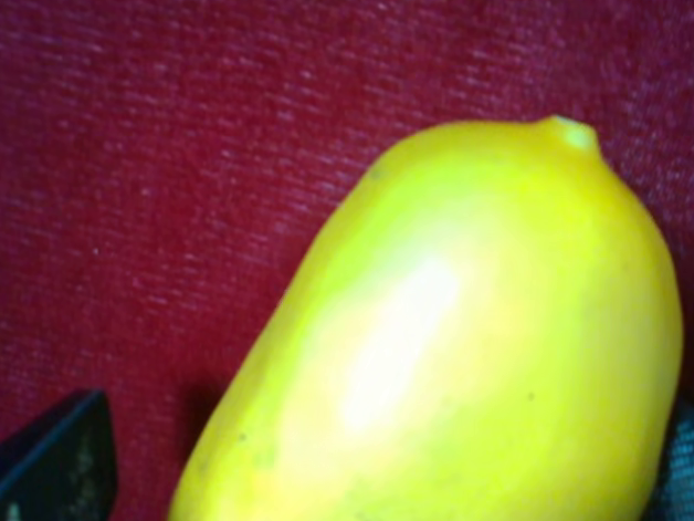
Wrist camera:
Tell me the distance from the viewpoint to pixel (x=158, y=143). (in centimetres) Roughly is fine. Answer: ~13 centimetres
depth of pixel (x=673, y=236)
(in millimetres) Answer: ~122 millimetres
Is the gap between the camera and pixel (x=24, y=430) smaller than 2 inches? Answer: Nope
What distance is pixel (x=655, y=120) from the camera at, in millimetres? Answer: ~118 millimetres
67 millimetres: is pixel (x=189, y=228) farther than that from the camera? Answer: Yep
